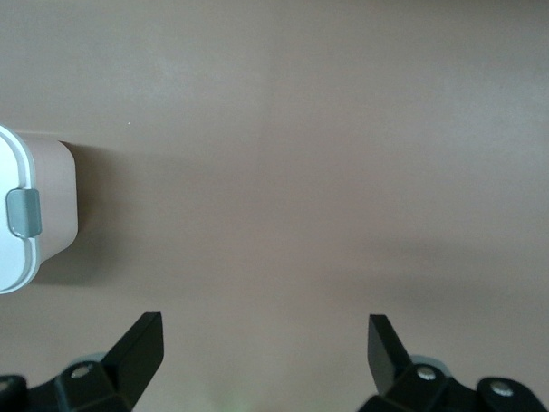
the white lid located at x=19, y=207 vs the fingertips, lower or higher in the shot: higher
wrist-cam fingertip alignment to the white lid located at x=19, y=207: left 338 mm, up 12 mm
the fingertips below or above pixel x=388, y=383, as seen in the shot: above
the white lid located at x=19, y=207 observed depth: 447 mm
